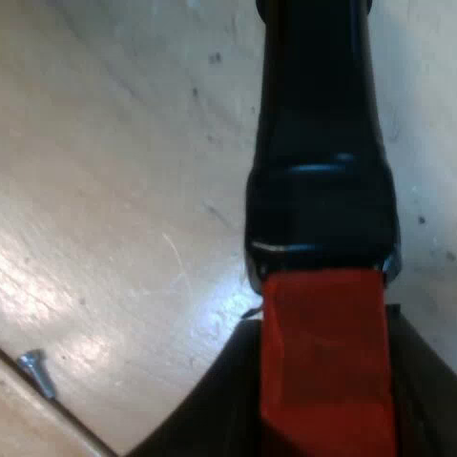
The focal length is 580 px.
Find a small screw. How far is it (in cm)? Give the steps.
Location: (31, 362)
Endpoints: (27, 352), (51, 399)
Size in the image = √((51 - 27)² + (399 - 352)²) = 53 px
True size ≈ 1.4 cm
Distance = focal length × true size / size in the image = 580 × 1.4 / 53 = 15.3 cm
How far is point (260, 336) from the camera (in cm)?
9.8
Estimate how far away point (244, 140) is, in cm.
17.2
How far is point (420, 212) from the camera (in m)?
0.171
